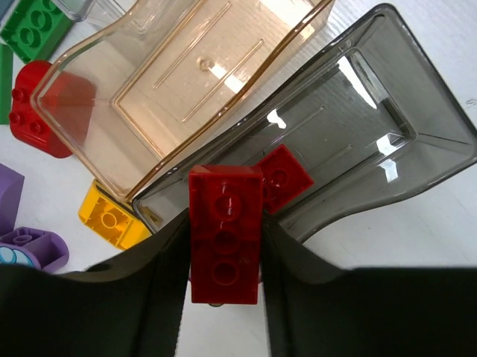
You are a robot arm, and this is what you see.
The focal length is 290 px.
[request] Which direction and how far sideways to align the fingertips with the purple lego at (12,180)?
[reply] 0.190 metres to the left
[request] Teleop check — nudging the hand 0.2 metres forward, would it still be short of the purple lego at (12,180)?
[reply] no
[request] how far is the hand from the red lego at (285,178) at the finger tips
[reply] 0.056 metres
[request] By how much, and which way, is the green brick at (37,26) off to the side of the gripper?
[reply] 0.140 metres to the left
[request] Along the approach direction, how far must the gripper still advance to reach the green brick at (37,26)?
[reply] 0.137 metres
